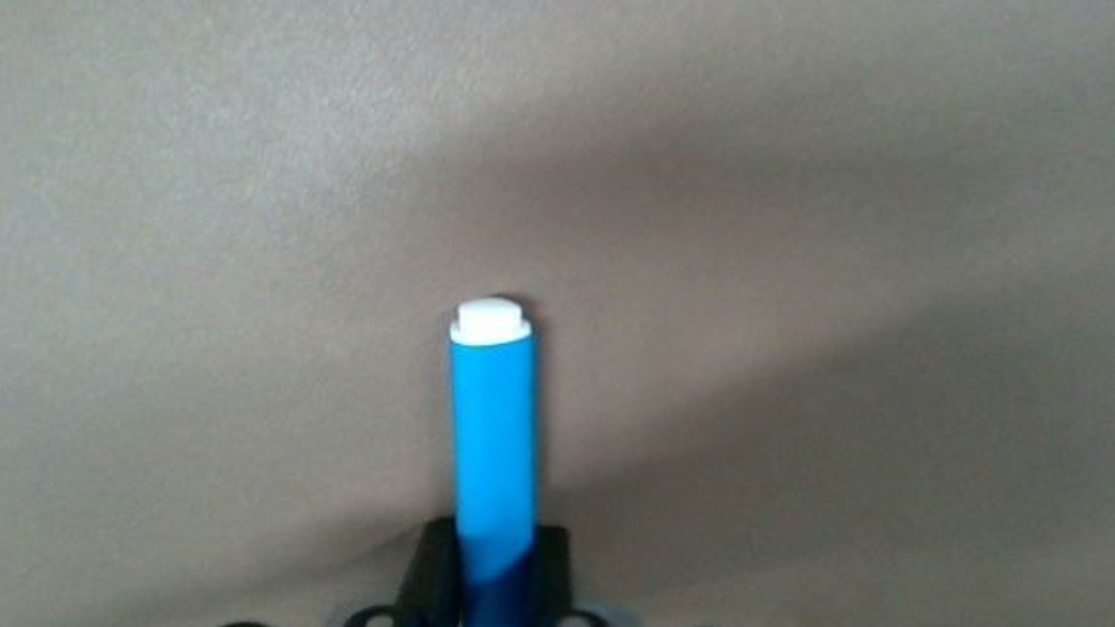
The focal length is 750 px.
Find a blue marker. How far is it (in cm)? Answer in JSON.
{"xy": [490, 336], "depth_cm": 13.6}
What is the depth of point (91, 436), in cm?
15.6
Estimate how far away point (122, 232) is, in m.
0.146
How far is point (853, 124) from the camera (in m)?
0.137
